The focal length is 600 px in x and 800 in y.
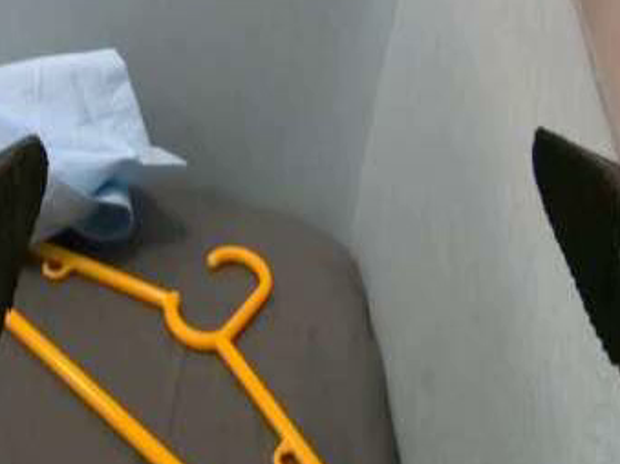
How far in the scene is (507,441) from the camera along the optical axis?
1.106ft

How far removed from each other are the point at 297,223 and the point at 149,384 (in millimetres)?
252

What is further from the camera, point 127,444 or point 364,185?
point 364,185

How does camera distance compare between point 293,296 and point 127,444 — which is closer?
point 127,444

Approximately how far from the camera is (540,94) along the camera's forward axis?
0.403 m

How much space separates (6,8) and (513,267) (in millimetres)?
539

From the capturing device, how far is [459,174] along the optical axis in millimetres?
434

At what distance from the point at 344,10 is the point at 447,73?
0.175 m

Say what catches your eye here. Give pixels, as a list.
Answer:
- hanger [191,357]

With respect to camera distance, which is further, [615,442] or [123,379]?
[123,379]

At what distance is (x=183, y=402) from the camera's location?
0.435 m

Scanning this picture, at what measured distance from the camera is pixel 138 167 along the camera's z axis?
482mm

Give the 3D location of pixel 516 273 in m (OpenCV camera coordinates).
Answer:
(0.116, 0.017, 0.354)

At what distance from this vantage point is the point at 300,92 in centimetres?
64.5

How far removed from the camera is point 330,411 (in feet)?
1.554

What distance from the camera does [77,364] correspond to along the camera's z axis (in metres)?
0.427

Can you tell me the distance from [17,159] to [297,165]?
22.82 inches

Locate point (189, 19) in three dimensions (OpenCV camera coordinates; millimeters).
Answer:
(-129, -170, 608)
